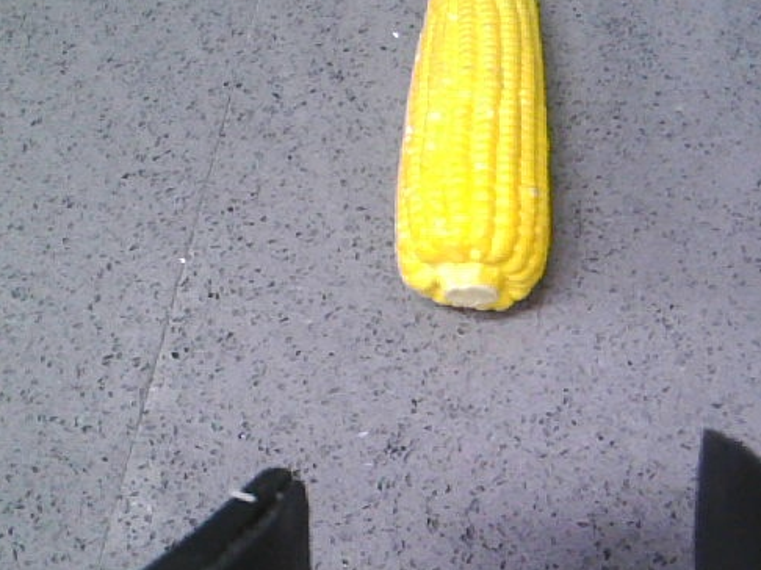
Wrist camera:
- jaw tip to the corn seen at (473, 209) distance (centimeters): 14
